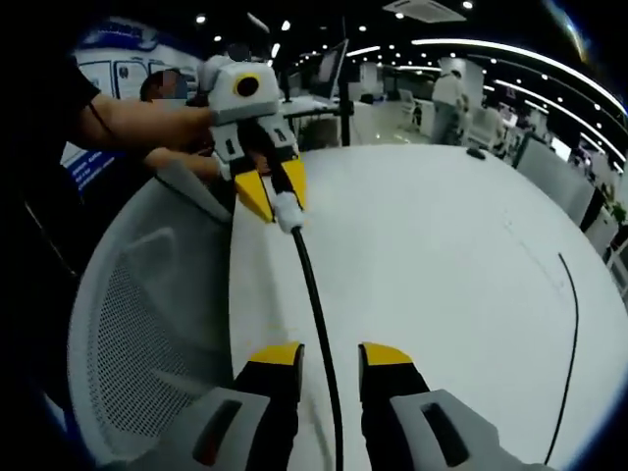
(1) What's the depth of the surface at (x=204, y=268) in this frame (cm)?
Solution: 28 cm
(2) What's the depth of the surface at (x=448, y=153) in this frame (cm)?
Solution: 76 cm
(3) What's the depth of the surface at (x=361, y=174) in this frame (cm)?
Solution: 55 cm
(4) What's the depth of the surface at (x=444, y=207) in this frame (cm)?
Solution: 43 cm
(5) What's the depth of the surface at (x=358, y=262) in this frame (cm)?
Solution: 32 cm
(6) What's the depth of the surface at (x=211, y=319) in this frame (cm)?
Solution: 24 cm
